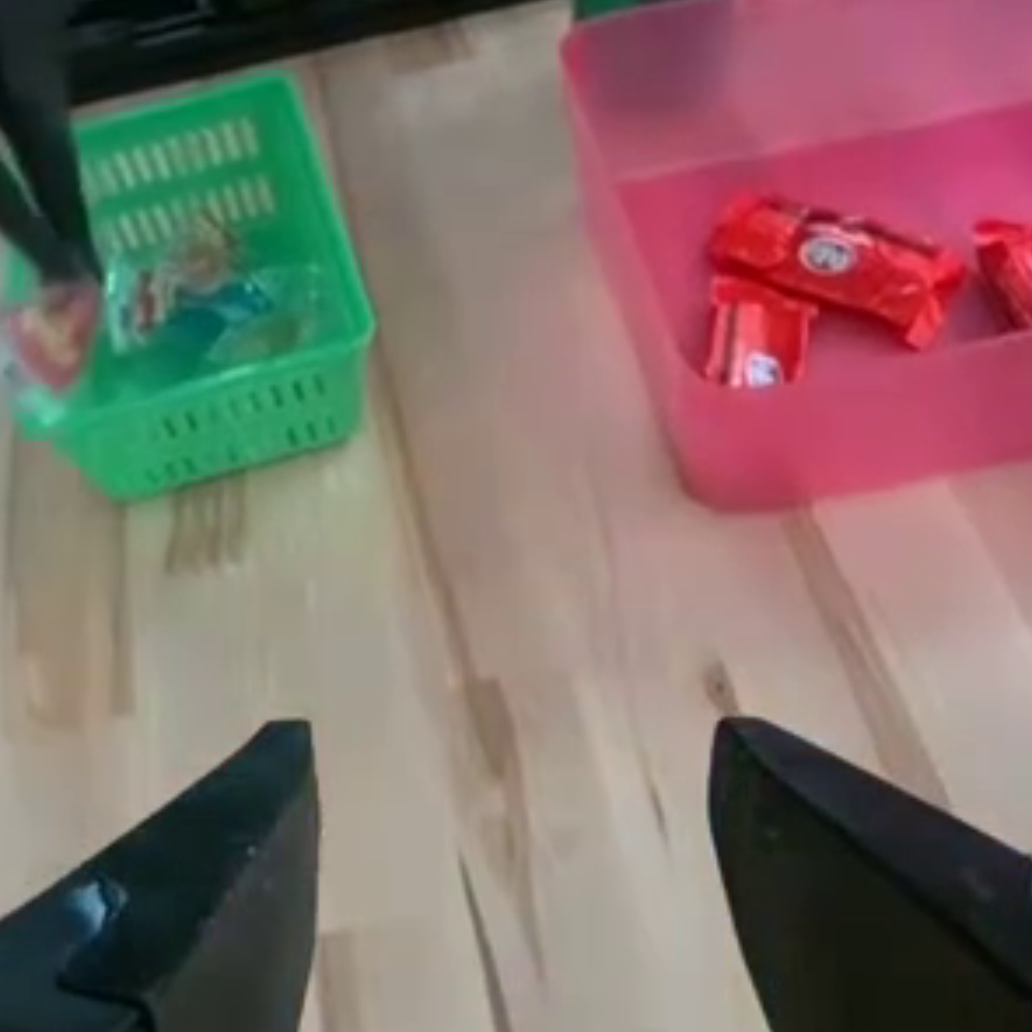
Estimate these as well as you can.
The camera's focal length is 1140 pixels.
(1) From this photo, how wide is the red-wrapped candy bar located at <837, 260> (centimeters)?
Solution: 3.2
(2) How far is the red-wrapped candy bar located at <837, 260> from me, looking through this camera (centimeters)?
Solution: 39.0
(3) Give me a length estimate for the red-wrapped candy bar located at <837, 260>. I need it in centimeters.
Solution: 8.4
